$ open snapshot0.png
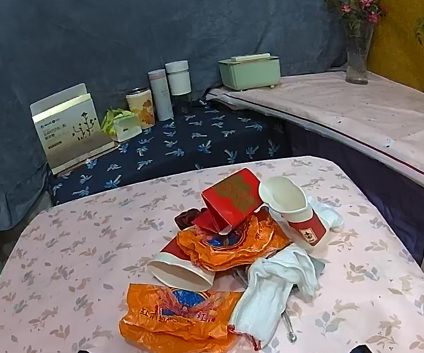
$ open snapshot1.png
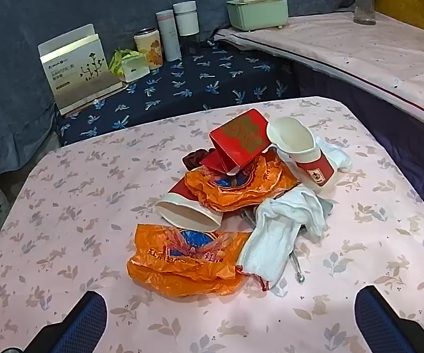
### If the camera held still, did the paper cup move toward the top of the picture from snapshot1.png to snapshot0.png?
No

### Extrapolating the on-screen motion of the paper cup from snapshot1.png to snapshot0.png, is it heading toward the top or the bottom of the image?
The bottom

